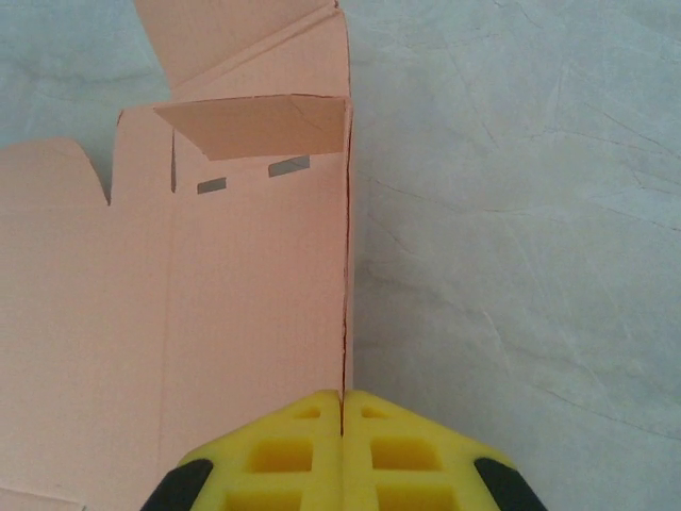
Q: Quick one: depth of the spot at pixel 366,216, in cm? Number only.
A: 19.1
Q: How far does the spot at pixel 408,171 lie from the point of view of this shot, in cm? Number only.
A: 19.1
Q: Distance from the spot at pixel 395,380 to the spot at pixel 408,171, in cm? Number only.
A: 9.2
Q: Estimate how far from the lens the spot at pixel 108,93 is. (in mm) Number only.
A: 256
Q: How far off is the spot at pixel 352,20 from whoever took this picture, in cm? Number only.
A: 22.1
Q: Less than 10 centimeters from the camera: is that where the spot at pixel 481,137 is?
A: no
